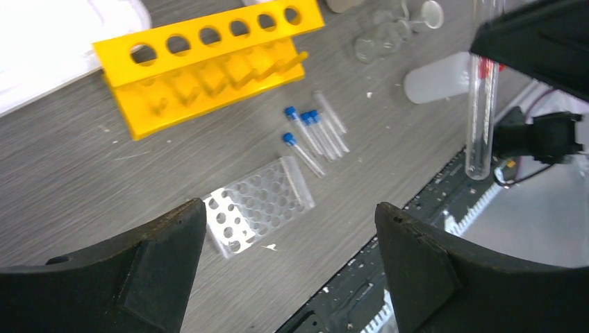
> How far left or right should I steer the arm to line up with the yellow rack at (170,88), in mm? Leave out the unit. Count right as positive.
-139
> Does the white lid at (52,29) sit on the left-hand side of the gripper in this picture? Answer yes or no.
yes
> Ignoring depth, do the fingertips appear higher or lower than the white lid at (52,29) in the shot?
lower
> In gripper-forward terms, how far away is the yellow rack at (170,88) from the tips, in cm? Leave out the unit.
20.8
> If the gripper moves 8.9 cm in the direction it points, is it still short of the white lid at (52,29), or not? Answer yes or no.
yes
